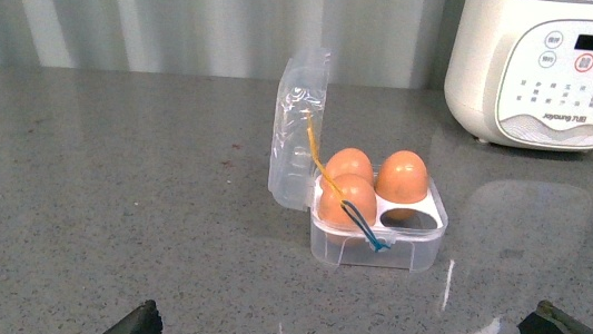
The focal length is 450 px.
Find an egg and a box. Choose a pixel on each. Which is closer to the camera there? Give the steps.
Egg: at (351, 160), depth ≈ 34.5 cm
Box: at (412, 239), depth ≈ 31.1 cm
Depths: 31.1 < 34.5
Closer to the camera: box
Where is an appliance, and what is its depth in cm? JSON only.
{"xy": [553, 66], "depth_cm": 45.1}
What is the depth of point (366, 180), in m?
0.330
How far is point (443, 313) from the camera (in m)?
0.292
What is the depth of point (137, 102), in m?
0.629
